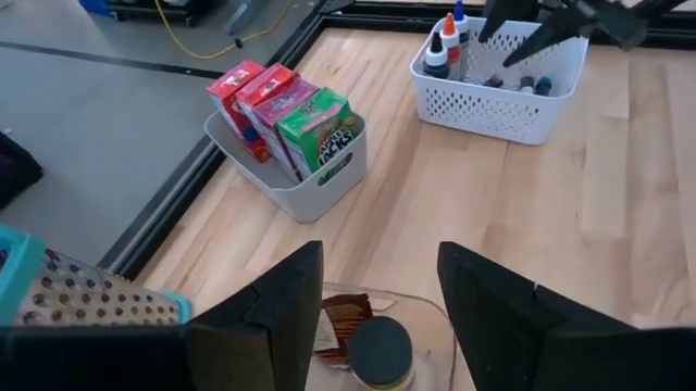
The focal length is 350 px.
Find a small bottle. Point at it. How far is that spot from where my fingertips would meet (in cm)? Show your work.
Where the fingertips would meet: pixel (383, 260), depth ≈ 11.0 cm
Small bottle: pixel (436, 66), depth ≈ 45.8 cm
Forward = object depth - fingertip depth = 45.8 - 11.0 = 34.8 cm
Right of the fingertips ≈ 10.2 cm
Down from the fingertips ≈ -19.1 cm
Straight-line distance = √(forward² + right² + down²) = √(34.8² + 10.2² + (-19.1)²) = 41.0 cm
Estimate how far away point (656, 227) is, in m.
0.37
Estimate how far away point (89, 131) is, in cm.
219.1
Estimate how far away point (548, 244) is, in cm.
38.2
